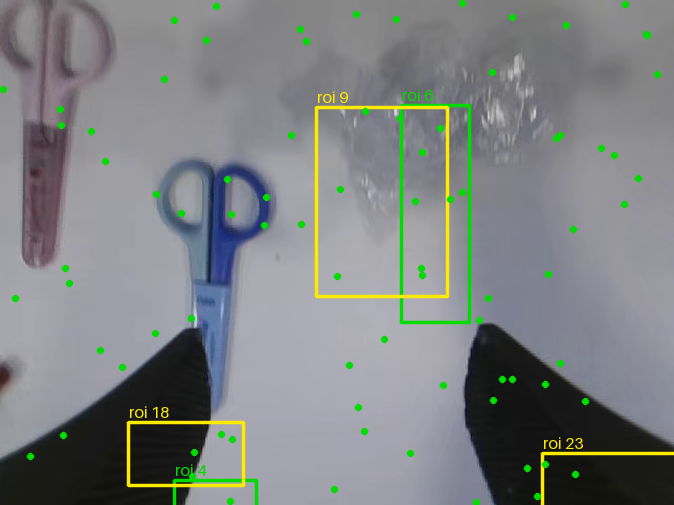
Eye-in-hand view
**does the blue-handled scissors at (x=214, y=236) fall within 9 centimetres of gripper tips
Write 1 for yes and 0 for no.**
0

